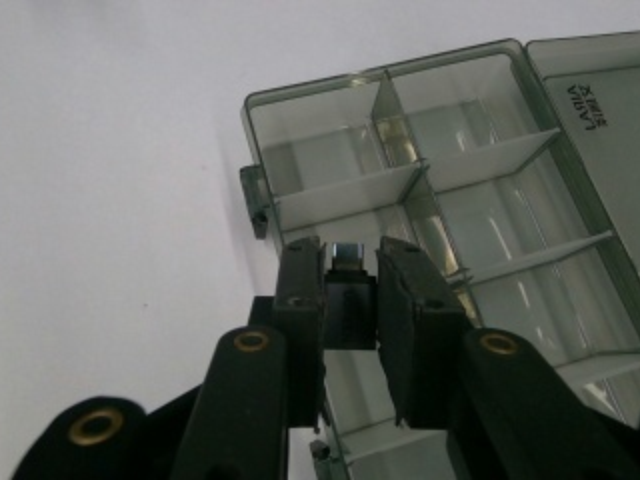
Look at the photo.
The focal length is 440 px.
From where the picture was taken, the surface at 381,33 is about 24.9 cm away.
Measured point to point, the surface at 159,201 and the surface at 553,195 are 19.4 cm apart.
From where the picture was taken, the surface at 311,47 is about 24.4 cm away.
